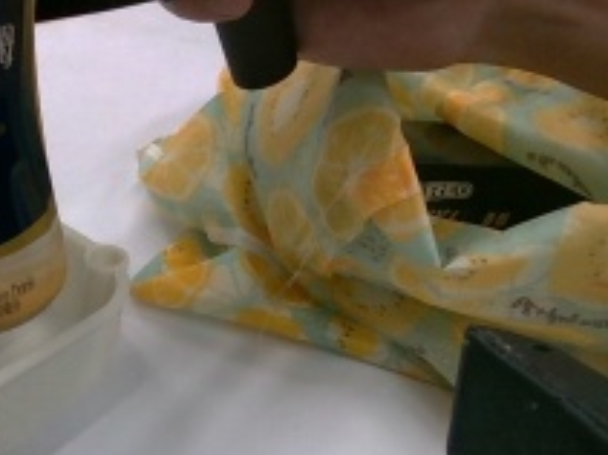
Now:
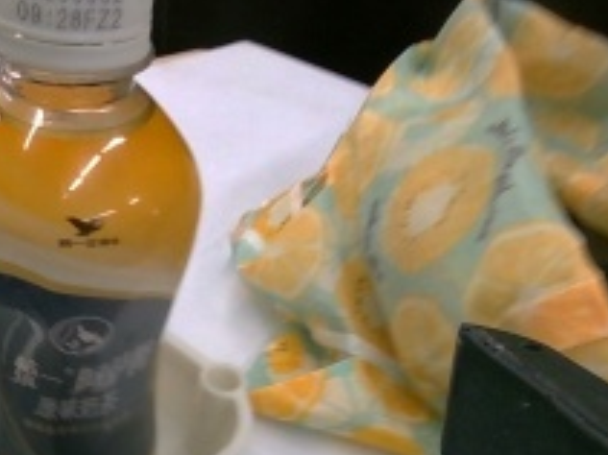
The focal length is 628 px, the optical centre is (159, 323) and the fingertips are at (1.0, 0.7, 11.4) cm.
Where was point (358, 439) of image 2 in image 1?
[241, 321]
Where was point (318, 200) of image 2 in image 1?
[208, 107]
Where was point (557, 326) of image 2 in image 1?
[372, 191]
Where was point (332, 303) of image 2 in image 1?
[219, 200]
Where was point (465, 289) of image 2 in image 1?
[312, 172]
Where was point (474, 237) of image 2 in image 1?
[319, 124]
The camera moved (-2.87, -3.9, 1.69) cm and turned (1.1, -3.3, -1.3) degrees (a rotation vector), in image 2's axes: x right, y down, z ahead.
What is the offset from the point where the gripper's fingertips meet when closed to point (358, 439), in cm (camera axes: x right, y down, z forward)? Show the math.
Same point in image 1: (241, 321)
Lens distortion: small
Corrected for the turn = (241, 321) rotated by (-1.1, 3.3, 1.3) degrees = (278, 335)
Parallax in y = 335 − 439 = -104 px
Pixels from centre = 335 − 323 = 12 px
Depth = (focal length × move down − pixels from centre × move ahead) ÷ parallax = (628 × (-3.9) − 12 × 1.69) ÷ (-104) = (-2449.2 − 20.28) ÷ (-104) = -2469.48 ÷ (-104) = 23.7 cm
Right of the camera = (x − centre x) × depth ÷ focal length = (358 − 159) × 23.7 ÷ 628 = 7.5 cm
Down from the camera = (y − centre y) × depth ÷ focal length = (439 − 323) × 23.7 ÷ 628 = 4.4 cm
Offset = (right, down, depth) − fingertips = (7.5, 4.4, 23.7) − (1.0, 0.7, 11.4) = (6.5, 3.7, 12.3) cm
Between the fingers? no
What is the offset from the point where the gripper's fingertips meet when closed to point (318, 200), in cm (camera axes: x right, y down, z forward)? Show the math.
Same point in image 1: (208, 107)
Lens distortion: small
Corrected for the turn = (208, 107) rotated by (-1.1, 3.3, 1.3) degrees = (249, 121)
Parallax in y = 121 − 200 = -79 px
Pixels from centre = 121 − 323 = -202 px
Depth = (focal length × move down − pixels from centre × move ahead) ÷ parallax = (628 × (-3.9) − (-202) × 1.69) ÷ (-79) = (-2449.2 − (-341.38)) ÷ (-79) = -2107.82 ÷ (-79) = 26.7 cm
Right of the camera = (x − centre x) × depth ÷ focal length = (318 − 159) × 26.7 ÷ 628 = 6.8 cm
Down from the camera = (y − centre y) × depth ÷ focal length = (200 − 323) × 26.7 ÷ 628 = -5.2 cm
Offset = (right, down, depth) − fingertips = (6.8, -5.2, 26.7) − (1.0, 0.7, 11.4) = (5.8, -5.9, 15.3) cm
Between the fingers? no
